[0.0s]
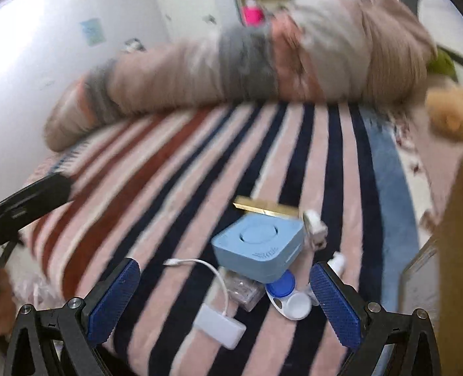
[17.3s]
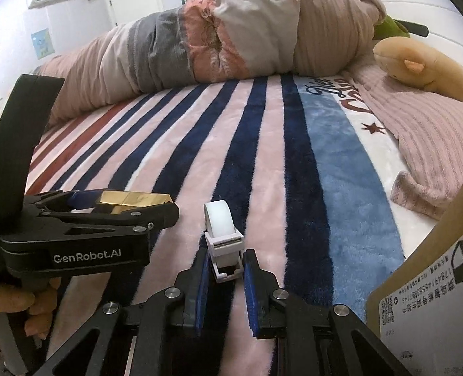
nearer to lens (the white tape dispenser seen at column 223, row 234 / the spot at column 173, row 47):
the white tape dispenser seen at column 223, row 234
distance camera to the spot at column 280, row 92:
35.1 cm
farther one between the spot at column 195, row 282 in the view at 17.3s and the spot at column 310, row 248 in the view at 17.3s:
the spot at column 310, row 248 in the view at 17.3s
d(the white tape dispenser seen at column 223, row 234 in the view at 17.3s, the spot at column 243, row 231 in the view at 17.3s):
3.3 cm
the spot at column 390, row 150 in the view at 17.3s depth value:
18.9 cm
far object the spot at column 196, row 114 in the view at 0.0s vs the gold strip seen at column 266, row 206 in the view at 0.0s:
the spot at column 196, row 114 in the view at 0.0s
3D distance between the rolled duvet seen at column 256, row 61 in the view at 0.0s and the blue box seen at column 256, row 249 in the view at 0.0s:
47.6 cm
